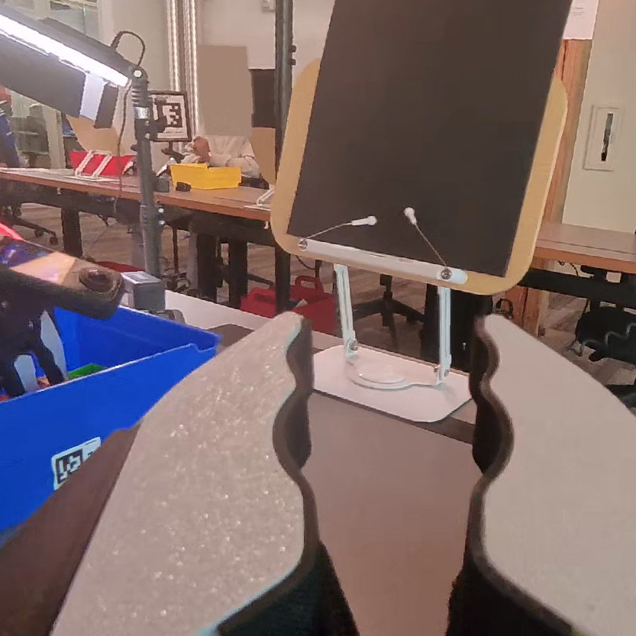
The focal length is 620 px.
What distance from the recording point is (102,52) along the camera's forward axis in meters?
1.01

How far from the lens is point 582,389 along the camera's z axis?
9.8 centimetres

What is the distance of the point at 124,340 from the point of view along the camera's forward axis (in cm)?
65.9

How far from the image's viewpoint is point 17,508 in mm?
463

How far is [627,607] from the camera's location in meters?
0.06

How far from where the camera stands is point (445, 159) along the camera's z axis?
65.6 cm

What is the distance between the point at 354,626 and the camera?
1.175ft
